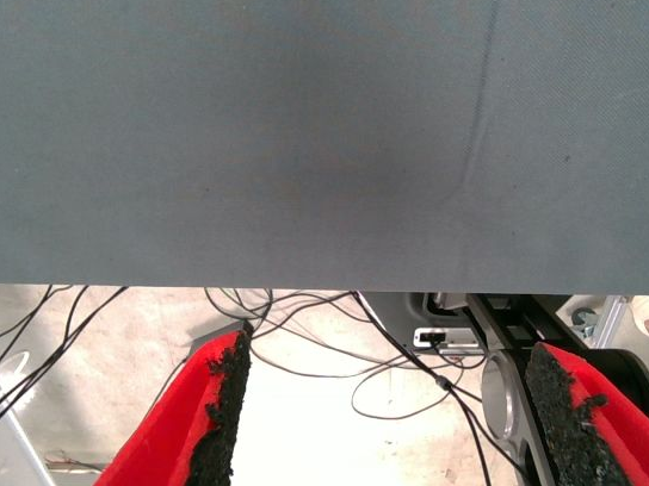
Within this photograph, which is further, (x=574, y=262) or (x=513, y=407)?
(x=513, y=407)

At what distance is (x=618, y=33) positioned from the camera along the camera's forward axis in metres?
0.19

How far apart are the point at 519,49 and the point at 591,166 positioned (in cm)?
7.1

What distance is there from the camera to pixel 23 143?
0.733 ft

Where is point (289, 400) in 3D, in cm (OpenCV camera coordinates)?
(-13.4, 60.7, 178.4)

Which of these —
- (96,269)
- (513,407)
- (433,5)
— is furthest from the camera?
(513,407)

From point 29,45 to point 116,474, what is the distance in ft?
0.67

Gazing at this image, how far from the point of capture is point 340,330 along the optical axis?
157.3 cm

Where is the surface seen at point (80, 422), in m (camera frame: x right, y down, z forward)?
(-0.985, 0.726, 1.905)

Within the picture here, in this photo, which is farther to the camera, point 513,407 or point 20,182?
point 513,407

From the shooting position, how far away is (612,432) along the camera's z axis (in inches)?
2.73

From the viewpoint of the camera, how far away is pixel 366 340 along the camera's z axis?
5.233 feet

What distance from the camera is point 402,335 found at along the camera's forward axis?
107.7 cm

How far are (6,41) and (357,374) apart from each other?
1617 millimetres

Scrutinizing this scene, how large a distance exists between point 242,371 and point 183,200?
16.5cm

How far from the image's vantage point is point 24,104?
21.3 cm

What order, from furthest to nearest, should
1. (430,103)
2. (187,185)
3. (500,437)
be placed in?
(500,437) → (187,185) → (430,103)

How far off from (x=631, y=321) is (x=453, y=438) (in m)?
0.86

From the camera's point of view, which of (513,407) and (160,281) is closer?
(160,281)

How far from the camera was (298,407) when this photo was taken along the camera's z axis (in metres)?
1.81

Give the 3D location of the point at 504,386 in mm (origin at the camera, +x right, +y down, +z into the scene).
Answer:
(217, 174, 549)

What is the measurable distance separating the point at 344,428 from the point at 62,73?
1875 millimetres

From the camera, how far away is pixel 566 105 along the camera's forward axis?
20.3 centimetres
